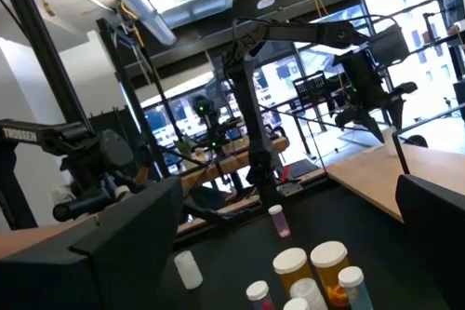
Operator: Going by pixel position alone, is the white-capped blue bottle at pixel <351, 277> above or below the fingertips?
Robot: below
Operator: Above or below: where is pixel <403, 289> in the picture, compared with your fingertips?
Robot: below
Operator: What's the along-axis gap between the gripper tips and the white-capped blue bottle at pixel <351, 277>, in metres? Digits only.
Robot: 0.152
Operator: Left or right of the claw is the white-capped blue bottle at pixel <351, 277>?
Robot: right
